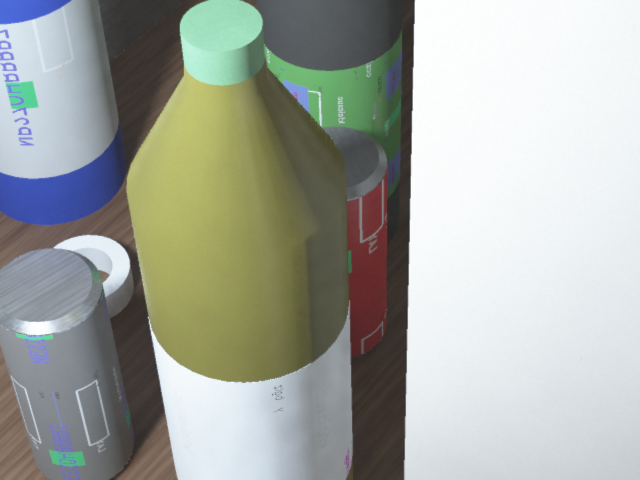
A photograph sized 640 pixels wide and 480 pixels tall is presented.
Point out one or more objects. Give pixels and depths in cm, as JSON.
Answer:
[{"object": "bottle", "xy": [245, 264], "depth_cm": 57.5}]

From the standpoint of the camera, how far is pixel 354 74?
772 mm

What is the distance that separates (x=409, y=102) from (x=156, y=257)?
0.41 metres

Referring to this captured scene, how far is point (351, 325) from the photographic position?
80.6 centimetres

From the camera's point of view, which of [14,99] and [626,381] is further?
[14,99]

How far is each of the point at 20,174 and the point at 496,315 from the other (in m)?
0.50

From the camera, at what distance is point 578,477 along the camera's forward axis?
18.75 inches

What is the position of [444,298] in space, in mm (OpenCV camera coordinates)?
(36, 17, 432)

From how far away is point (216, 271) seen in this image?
0.58 m

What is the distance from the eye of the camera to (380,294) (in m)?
0.81

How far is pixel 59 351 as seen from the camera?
2.273 feet

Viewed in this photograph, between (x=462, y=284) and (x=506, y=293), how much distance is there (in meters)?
0.01

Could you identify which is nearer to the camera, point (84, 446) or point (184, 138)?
point (184, 138)

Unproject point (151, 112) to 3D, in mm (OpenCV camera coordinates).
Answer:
(-109, -82, 972)

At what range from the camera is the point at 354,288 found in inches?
30.87

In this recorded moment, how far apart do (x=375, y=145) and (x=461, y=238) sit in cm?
34.5

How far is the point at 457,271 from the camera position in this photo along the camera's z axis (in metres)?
0.42

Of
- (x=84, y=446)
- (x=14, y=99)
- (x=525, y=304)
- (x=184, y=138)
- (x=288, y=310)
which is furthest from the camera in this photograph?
(x=14, y=99)
